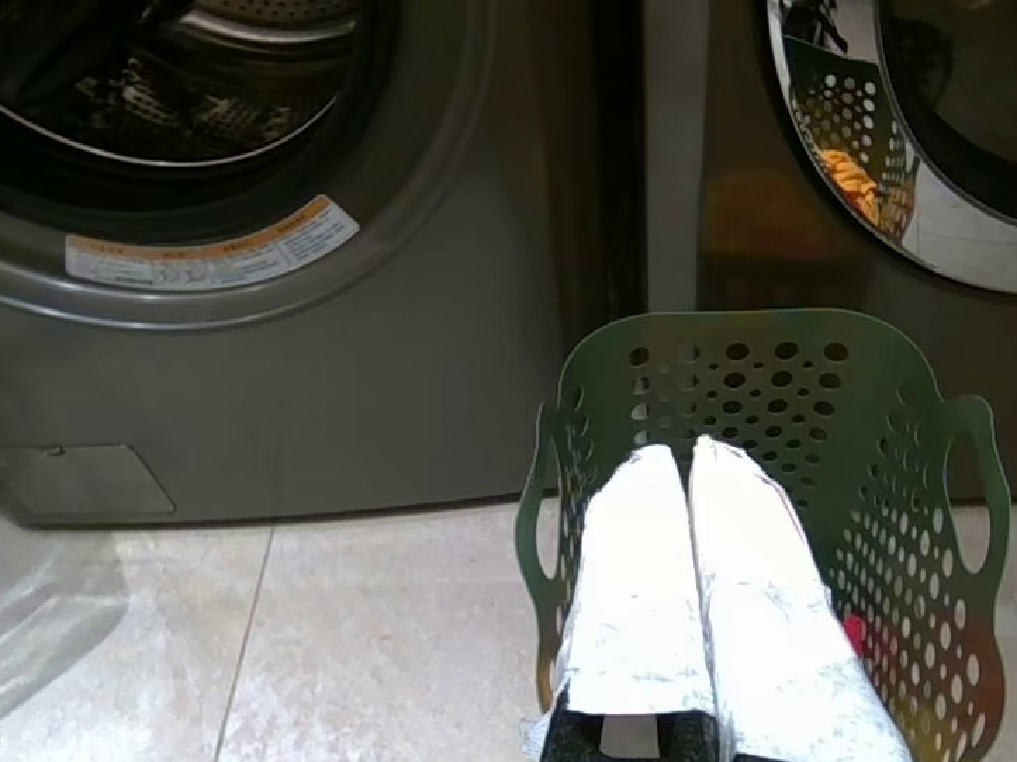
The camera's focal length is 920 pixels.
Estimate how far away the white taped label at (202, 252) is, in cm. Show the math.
Physical span ≈ 25.0 cm
Edges: (70, 273), (358, 228)
Span in pixels = √((358 − 70)² + (273 − 228)²) = 291 px
Depth = focal length × physical span ÷ span in pixels = 920 × 25.0 ÷ 291 = 79.0 cm
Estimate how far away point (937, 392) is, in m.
0.67
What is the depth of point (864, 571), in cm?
81.6
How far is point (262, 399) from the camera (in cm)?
86.0
